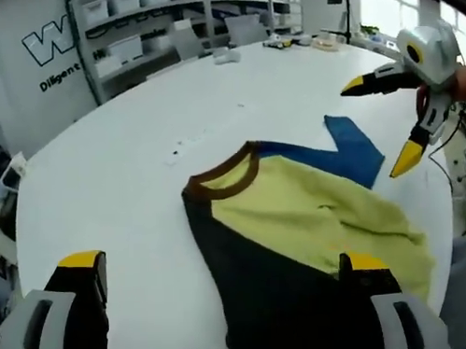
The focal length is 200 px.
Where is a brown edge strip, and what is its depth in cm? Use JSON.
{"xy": [196, 190], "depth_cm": 29.4}
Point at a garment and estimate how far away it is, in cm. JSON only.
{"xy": [273, 218], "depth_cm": 26.6}
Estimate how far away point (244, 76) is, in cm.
69.6
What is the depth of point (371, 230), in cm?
21.8
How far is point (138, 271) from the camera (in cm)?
23.0
